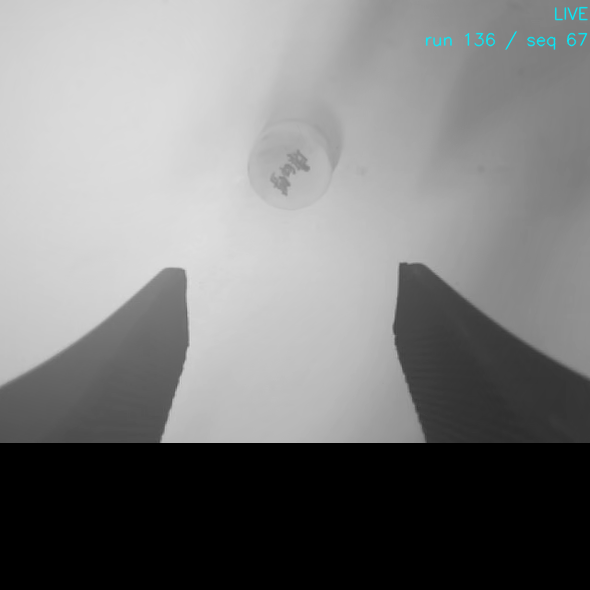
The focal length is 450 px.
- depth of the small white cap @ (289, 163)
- It's roughly 141mm from the lens.
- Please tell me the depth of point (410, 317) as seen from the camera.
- Around 107mm.
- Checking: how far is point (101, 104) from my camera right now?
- I'd estimate 155mm.
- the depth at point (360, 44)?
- 138mm, roughly.
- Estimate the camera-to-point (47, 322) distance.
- Depth: 193mm.
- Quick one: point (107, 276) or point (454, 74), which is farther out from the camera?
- It would be point (107, 276).
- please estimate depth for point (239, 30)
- About 141mm from the camera.
